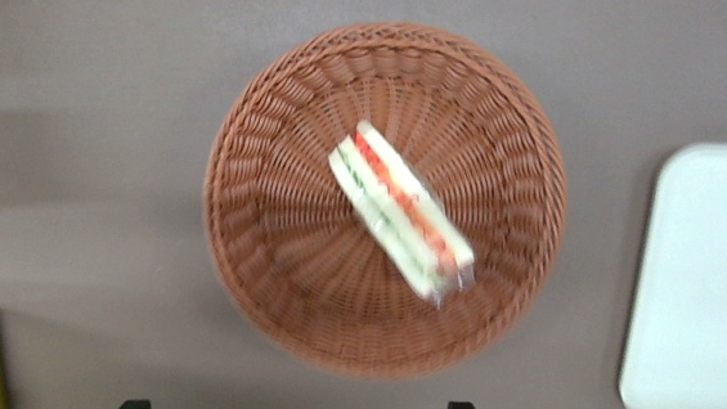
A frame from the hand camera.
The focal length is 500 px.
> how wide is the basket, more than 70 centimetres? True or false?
False.
